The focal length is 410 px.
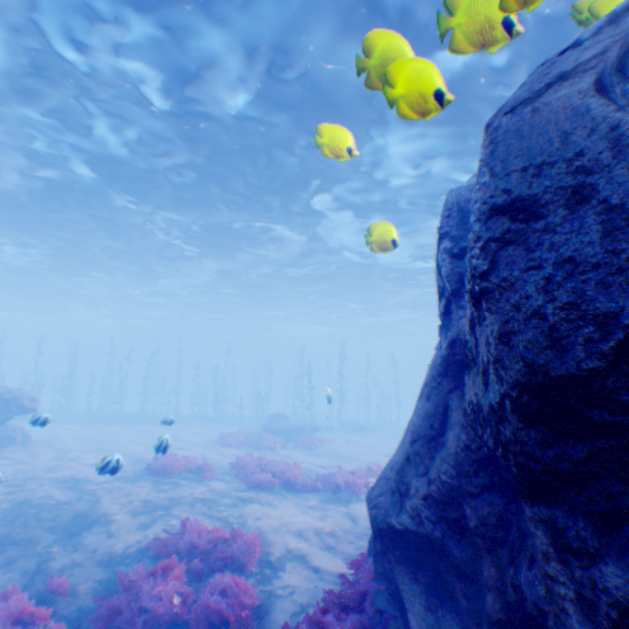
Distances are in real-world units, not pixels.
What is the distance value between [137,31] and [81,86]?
3.33 m

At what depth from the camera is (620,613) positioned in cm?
232

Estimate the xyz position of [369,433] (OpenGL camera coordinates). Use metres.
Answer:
(4.52, -10.12, -34.89)

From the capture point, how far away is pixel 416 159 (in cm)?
1684

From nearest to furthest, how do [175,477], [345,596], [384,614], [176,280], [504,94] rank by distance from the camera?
[384,614], [345,596], [504,94], [175,477], [176,280]

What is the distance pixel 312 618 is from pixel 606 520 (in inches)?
186

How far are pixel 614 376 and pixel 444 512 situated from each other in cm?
273

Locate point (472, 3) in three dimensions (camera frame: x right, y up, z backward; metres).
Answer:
(1.26, 2.52, -3.45)

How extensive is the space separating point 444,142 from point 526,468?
15301 mm

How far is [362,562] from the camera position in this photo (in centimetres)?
644

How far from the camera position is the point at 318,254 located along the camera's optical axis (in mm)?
28314

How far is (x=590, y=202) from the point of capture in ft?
8.94

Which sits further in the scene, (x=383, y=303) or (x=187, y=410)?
(x=187, y=410)

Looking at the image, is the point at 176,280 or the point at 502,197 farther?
the point at 176,280

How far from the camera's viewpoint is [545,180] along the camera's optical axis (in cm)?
298

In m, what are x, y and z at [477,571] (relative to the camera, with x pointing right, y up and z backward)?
(1.54, -2.47, -3.99)

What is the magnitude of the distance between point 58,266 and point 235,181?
2219 cm

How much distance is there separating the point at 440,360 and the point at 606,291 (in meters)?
3.06

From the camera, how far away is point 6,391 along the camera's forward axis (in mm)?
18403

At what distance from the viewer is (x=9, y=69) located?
11.8 m

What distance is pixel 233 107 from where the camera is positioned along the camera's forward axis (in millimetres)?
13637

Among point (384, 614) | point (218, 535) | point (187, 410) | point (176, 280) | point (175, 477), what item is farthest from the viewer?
point (187, 410)

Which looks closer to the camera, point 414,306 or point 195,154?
point 195,154
